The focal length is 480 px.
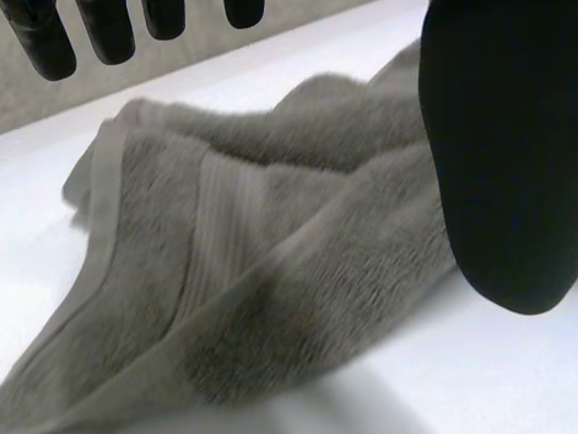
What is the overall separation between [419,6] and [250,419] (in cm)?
70.9

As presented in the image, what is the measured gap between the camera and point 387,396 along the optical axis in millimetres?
275

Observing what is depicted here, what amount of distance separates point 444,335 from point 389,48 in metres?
0.456

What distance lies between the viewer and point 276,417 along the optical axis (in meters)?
0.267

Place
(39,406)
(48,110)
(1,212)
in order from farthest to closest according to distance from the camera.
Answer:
1. (48,110)
2. (1,212)
3. (39,406)

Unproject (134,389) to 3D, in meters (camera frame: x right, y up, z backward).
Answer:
(-0.086, -0.095, -0.267)

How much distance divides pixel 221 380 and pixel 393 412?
9.5 cm

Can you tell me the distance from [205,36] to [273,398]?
1.877ft

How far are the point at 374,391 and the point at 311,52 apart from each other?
1.665 ft

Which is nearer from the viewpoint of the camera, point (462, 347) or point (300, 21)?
point (462, 347)

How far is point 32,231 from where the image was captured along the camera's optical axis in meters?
0.397

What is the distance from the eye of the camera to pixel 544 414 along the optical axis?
26.6 cm

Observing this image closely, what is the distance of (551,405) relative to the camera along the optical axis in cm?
27.0

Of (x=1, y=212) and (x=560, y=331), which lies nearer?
(x=560, y=331)

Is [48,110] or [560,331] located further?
[48,110]

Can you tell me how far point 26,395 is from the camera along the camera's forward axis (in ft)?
0.867

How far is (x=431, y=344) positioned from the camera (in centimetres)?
29.9

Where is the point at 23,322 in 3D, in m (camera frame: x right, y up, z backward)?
(-0.181, -0.072, -0.319)

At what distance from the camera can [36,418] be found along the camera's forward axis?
10.17 inches

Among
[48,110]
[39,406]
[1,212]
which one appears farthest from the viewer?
[48,110]

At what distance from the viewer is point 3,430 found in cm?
25.4

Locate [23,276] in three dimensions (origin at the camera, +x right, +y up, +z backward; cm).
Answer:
(-20.1, -4.5, -35.3)

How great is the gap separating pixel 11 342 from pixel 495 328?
0.308 m
